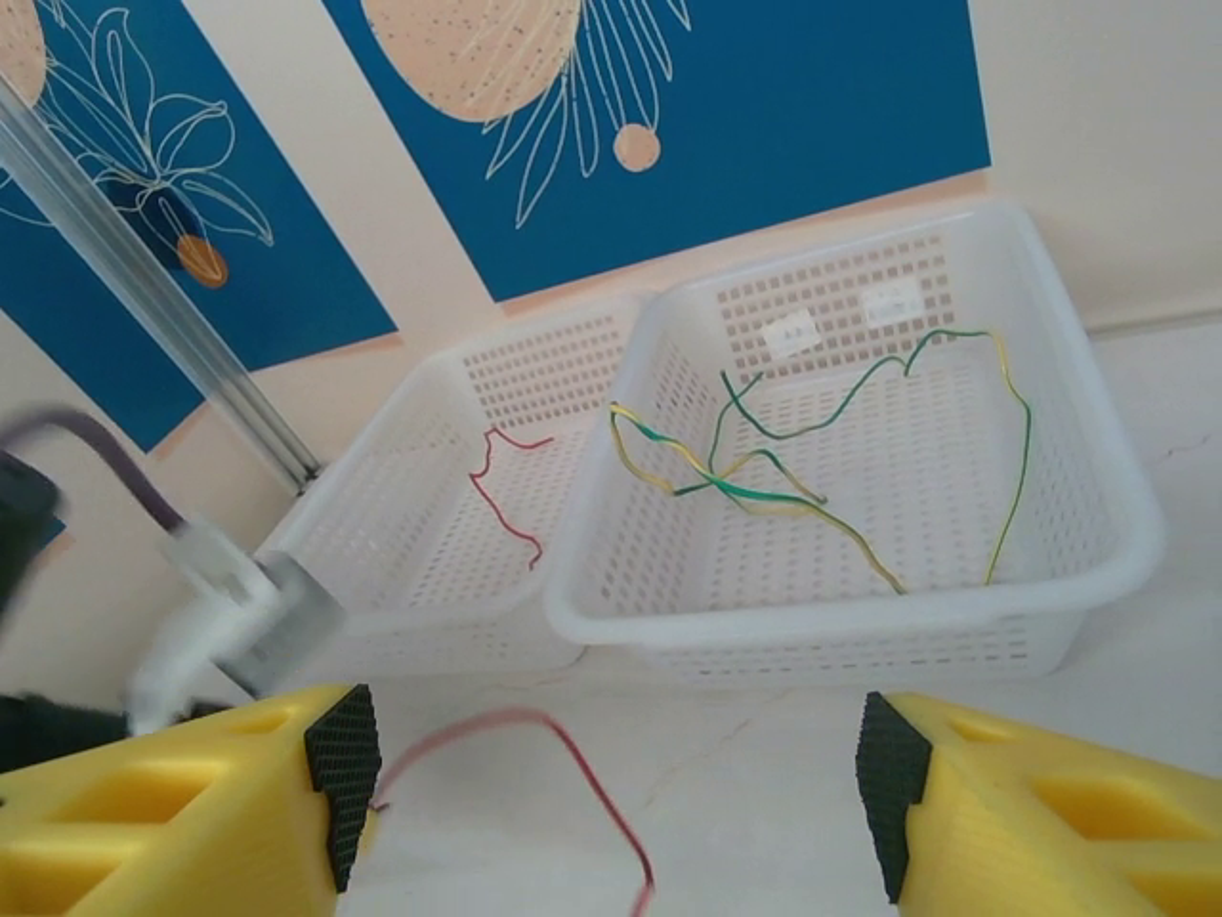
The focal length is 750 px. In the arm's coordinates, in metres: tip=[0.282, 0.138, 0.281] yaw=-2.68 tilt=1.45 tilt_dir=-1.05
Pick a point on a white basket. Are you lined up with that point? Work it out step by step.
White basket: at (673, 587)
Where the gripper would land, going straight down: below the image
Error right in the image ≈ -0.066 m
Error up in the image ≈ 0.275 m
Image right, in the arm's axes = (cos(yaw), sin(yaw)) = (cos(-2.68), sin(-2.68)) = (-0.895, -0.445)
Image up, in the arm's axes = (-sin(yaw), cos(yaw)) = (0.445, -0.895)
Move = error right × image right + error up × image up = -0.066 × (-0.895, -0.445) + 0.275 × (0.445, -0.895) = (0.181, -0.217) m
Target = tip + move = (0.282, 0.138) + (0.181, -0.217) = (0.463, -0.079) m
Length of the move = √(0.181² + (-0.217)²) = 0.283 m
Lined up (within 0.02 m)? 0.283 ≥ 0.02, so no
